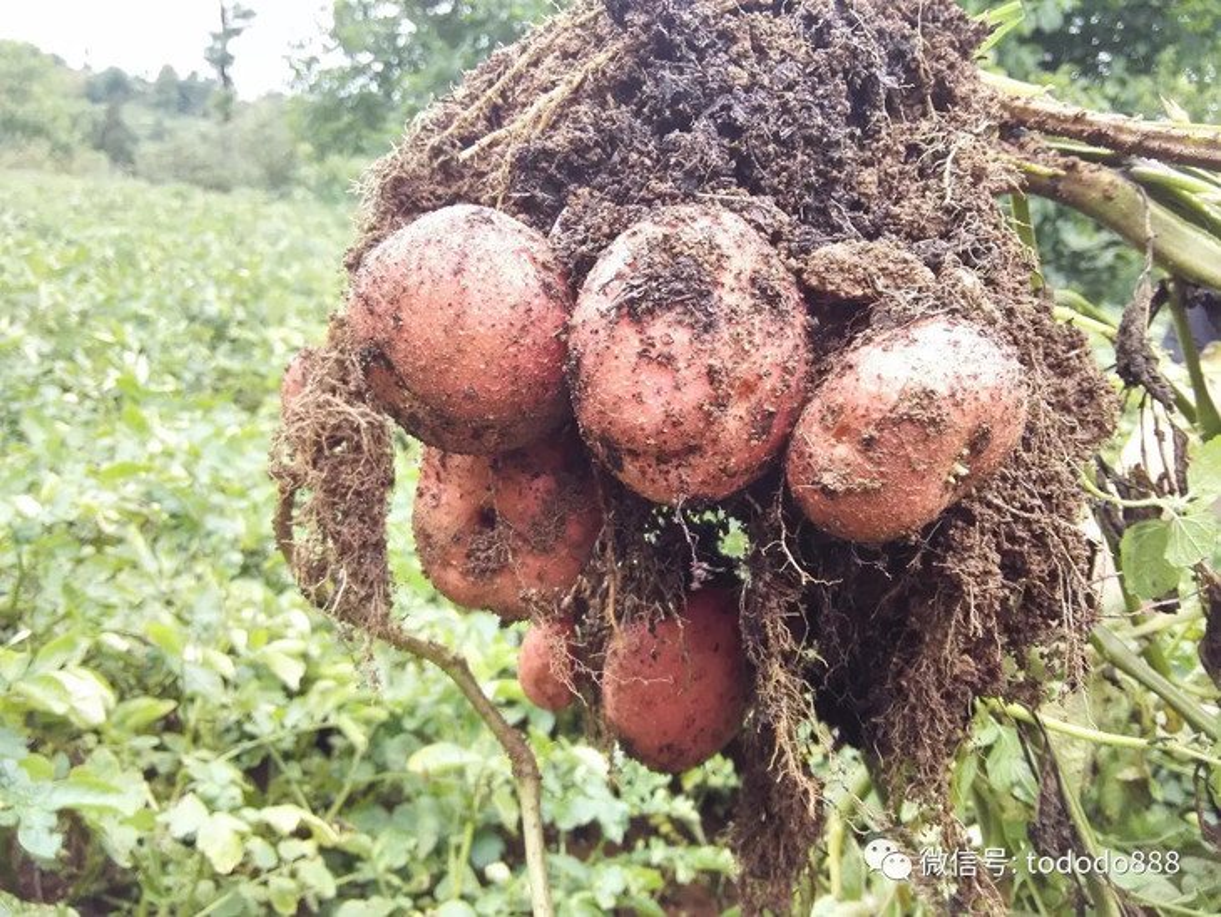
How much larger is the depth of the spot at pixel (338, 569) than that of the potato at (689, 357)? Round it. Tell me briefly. It's 11 centimetres farther away.
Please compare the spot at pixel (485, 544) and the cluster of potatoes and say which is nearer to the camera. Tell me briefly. That would be the cluster of potatoes.
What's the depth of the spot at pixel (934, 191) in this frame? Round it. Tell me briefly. 39 centimetres or so.
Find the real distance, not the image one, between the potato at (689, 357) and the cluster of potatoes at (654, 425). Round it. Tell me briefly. roughly 2 centimetres
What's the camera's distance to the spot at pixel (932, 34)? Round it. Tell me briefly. The depth is 43 centimetres.
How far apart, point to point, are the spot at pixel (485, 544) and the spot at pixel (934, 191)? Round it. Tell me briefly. 21 centimetres
